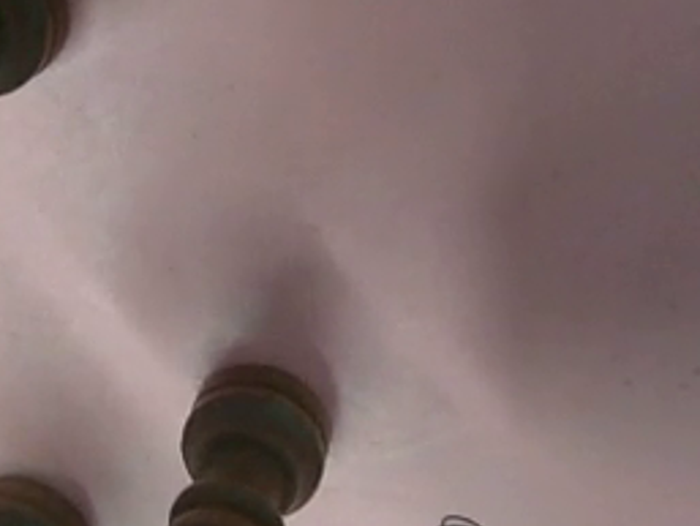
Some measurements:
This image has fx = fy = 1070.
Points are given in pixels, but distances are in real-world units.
What's the straight distance from the spot at pixel (x=47, y=426) over to the spot at pixel (x=28, y=34)? Round it. Don't use digits.
Answer: Five centimetres.
The spot at pixel (x=521, y=467) closer than the spot at pixel (x=28, y=34)? (Y/N)
Answer: N.
Estimate the true distance between the spot at pixel (x=676, y=164) and the spot at pixel (x=66, y=91). Round it. Don't use digits.
Answer: Six centimetres.
Looking at this photo, what's the depth of the spot at pixel (x=676, y=164)? Round it. Don't use digits.
Answer: Ten centimetres.
Could you tell me how far apart the spot at pixel (x=507, y=208) and the spot at pixel (x=404, y=203) really are? Round it. Don't use digits.
Answer: One centimetre.
What is the depth value of the spot at pixel (x=507, y=208)? Round it. Don't use digits.
Answer: Eleven centimetres.
Along the viewing direction, how far away is the spot at pixel (x=66, y=91)? Round it. Don't use digits.
Answer: Eleven centimetres.
